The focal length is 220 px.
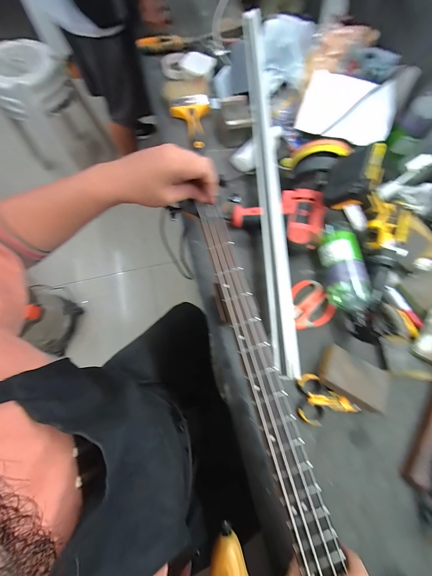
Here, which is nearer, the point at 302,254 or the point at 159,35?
the point at 302,254

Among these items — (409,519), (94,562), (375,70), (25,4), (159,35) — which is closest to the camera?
(94,562)

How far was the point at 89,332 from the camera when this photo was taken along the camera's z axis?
123.6cm

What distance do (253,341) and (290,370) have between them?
9.7 cm

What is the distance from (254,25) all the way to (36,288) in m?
1.165

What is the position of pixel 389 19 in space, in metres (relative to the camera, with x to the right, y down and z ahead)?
(0.391, -0.605, 0.506)

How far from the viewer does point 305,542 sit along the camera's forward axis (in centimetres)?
27.4

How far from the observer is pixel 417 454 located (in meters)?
0.362

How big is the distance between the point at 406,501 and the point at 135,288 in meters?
1.290

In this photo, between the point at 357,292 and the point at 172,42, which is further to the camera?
the point at 172,42

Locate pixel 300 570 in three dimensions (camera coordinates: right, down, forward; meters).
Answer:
(0.101, 0.338, 0.269)

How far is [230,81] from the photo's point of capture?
0.612 m

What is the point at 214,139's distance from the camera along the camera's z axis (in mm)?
558

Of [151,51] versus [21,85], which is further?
[21,85]

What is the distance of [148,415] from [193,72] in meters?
0.869

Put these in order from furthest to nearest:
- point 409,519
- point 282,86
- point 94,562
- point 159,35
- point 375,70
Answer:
1. point 159,35
2. point 282,86
3. point 375,70
4. point 409,519
5. point 94,562

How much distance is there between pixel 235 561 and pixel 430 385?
416 millimetres

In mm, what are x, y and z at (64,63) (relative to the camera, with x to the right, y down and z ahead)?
(-742, -1096, 1096)

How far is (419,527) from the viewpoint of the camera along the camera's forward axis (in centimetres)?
34.3

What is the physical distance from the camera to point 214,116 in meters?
0.603

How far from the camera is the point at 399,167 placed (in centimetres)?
51.2

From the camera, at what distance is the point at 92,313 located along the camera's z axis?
1251 millimetres

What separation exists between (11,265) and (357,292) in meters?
0.563
